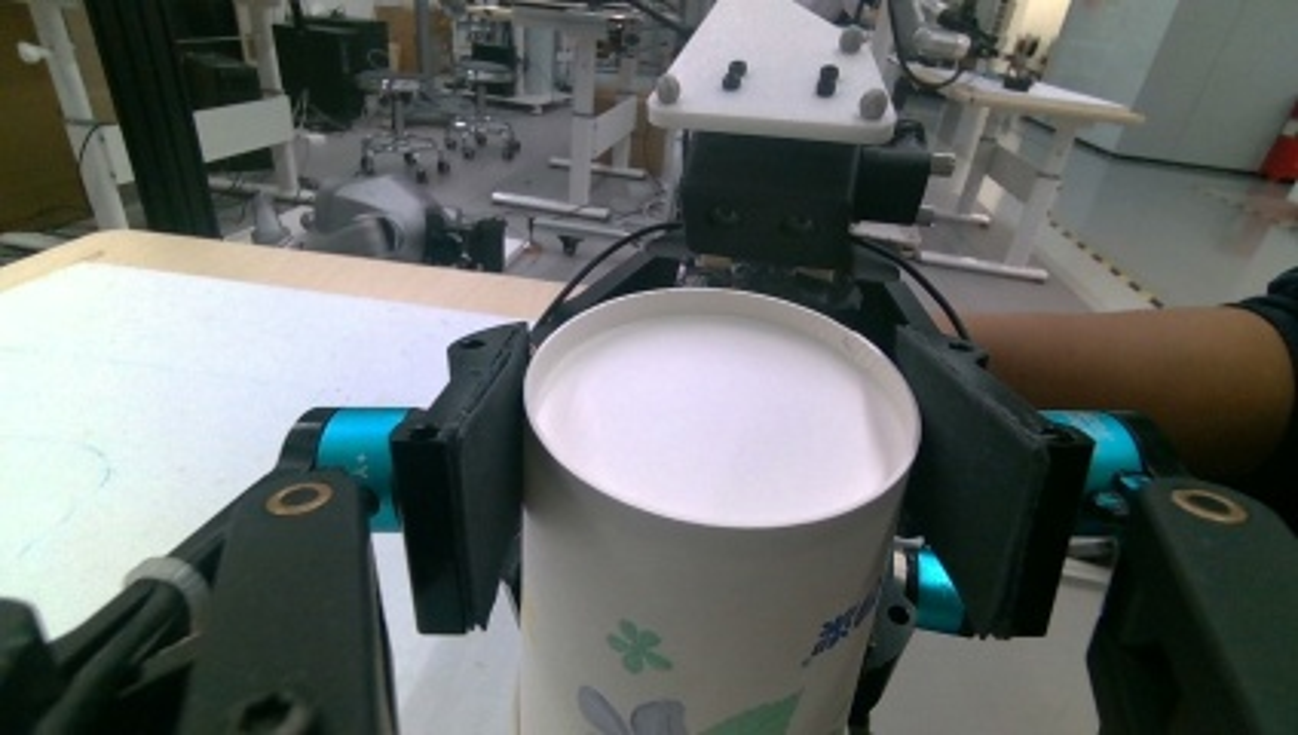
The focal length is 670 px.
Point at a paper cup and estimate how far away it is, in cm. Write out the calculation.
Pixel: (724, 418)
Edges: (526, 510), (896, 515)
Apparent size = √((896 - 526)² + (515 - 510)²) = 370 px
True size ≈ 4.8 cm
Depth = focal length × true size / apparent size = 670 × 4.8 / 370 = 8.7 cm
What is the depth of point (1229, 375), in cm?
27.5
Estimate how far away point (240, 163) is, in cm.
252.9
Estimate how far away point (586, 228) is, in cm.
240.1
